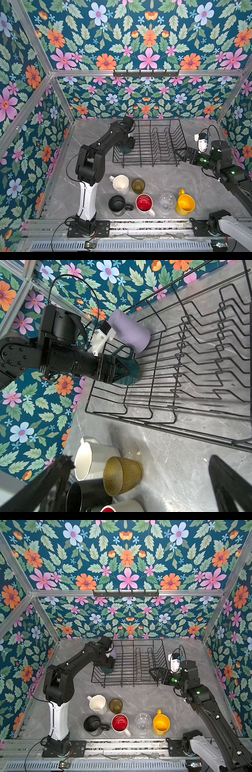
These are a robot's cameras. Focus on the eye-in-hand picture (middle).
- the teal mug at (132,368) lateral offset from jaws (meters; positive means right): -0.01
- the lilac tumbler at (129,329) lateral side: left
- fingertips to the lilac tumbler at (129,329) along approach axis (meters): 0.39
